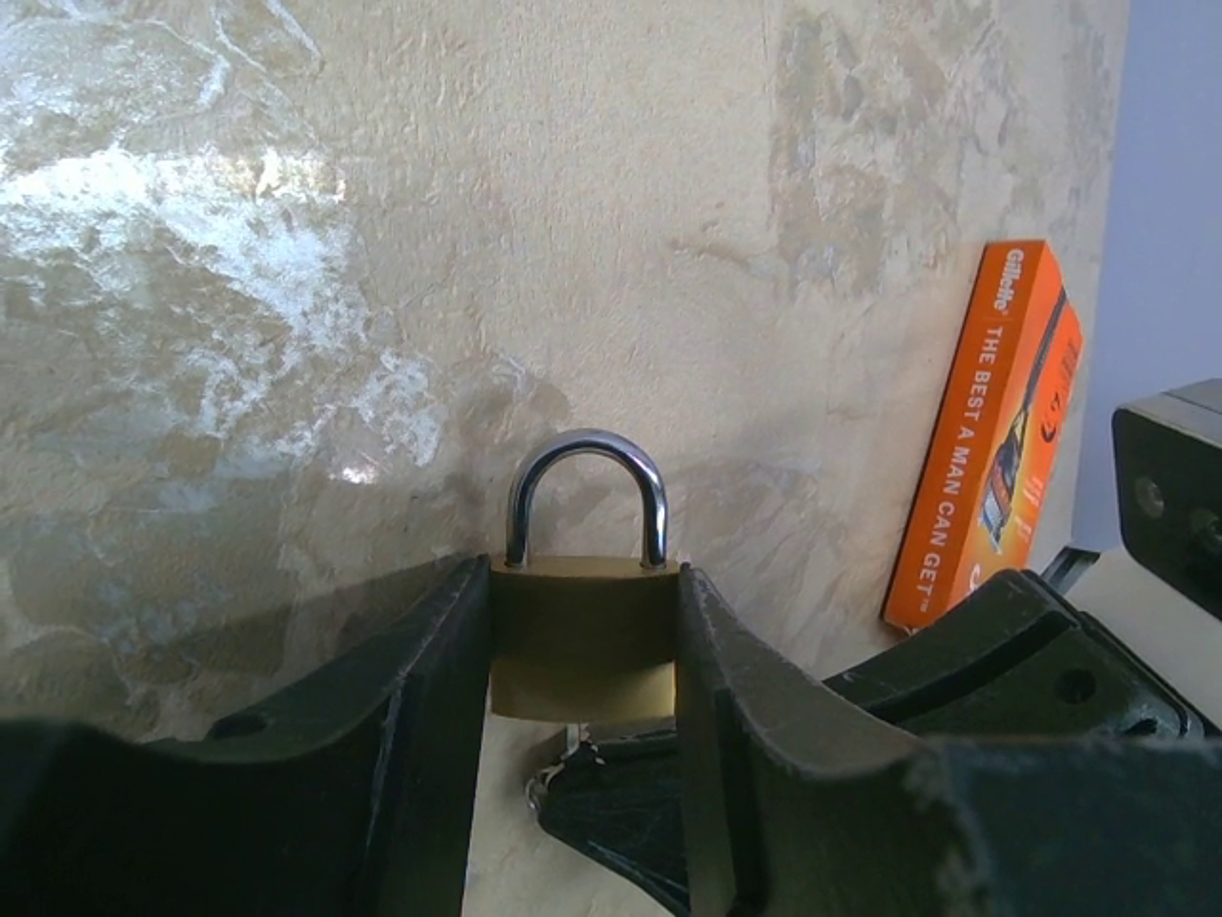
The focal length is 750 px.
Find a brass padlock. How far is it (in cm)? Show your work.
Pixel: (583, 625)
Opposite edges: (585, 430), (585, 721)
Size in the image = 721 - 430 = 291 px
True size ≈ 5.6 cm
Depth = focal length * true size / size in the image = 750 * 5.6 / 291 = 14.4 cm
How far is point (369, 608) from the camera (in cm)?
13.6
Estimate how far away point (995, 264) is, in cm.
32.4
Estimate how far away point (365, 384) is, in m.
0.129
